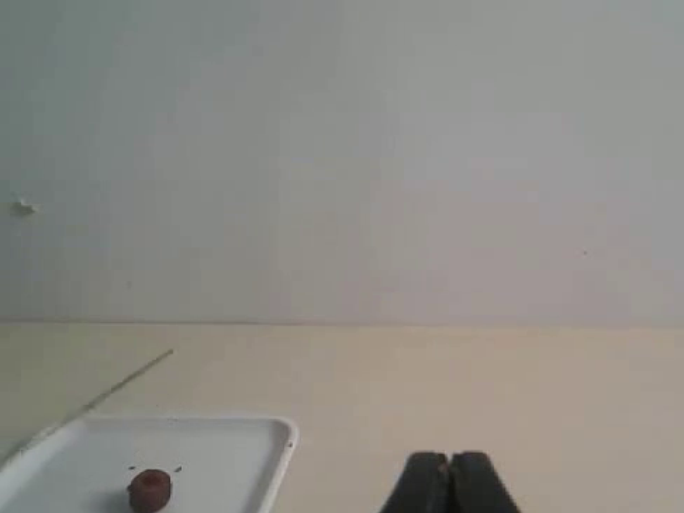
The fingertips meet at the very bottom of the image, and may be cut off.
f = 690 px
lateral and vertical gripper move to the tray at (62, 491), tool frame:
Left by 9.8 inches, down by 7.9 inches.
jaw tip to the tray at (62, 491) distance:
17.0 inches.
